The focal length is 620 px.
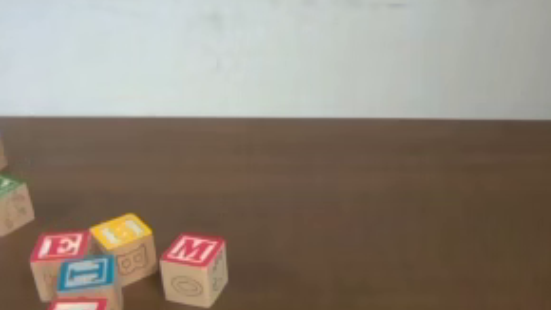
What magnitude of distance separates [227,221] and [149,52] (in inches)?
8.93

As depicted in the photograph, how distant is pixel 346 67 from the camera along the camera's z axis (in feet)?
1.988

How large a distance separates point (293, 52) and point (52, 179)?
246 millimetres

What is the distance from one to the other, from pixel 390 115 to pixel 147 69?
9.65 inches

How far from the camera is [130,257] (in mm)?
391

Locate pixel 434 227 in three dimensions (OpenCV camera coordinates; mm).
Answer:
(118, 54, 446)

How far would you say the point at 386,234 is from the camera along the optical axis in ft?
1.438

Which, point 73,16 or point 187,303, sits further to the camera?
point 73,16

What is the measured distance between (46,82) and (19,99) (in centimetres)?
3.5

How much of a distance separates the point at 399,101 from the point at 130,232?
32.8cm

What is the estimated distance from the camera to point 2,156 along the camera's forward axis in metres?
0.543

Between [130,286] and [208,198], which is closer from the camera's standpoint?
[130,286]

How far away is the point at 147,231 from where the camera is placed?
39.7cm

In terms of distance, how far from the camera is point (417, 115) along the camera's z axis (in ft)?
2.049

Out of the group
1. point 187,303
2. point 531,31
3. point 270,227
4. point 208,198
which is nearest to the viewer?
point 187,303

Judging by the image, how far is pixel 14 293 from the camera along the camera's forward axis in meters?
0.394

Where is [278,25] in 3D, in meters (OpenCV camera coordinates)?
(0.004, -0.121, 0.592)

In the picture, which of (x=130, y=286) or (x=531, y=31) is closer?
(x=130, y=286)

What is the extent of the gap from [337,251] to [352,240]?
0.064 ft

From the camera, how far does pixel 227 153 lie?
1.858 ft

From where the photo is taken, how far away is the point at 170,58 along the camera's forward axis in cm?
61.4

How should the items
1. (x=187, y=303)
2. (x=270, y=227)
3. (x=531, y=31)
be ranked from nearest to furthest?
(x=187, y=303), (x=270, y=227), (x=531, y=31)

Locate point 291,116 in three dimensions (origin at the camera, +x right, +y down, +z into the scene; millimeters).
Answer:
(18, -38, 635)
